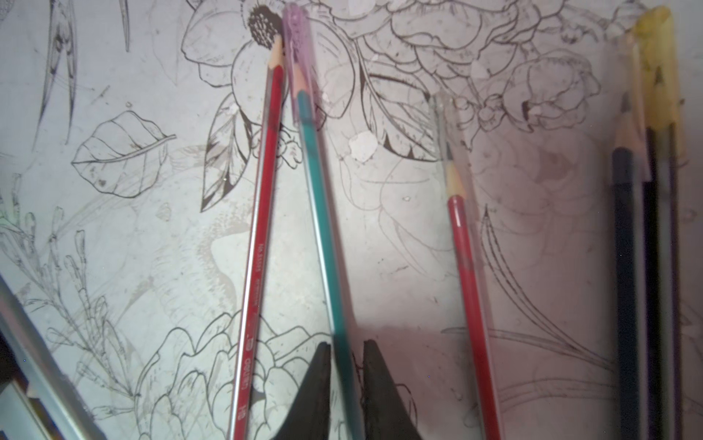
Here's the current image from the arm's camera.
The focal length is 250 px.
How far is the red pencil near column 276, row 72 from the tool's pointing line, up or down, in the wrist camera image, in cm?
Up 9.2 centimeters.
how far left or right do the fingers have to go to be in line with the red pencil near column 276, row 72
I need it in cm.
Left 3.0 centimeters.
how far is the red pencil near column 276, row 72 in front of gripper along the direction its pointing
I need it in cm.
5.7 centimeters.
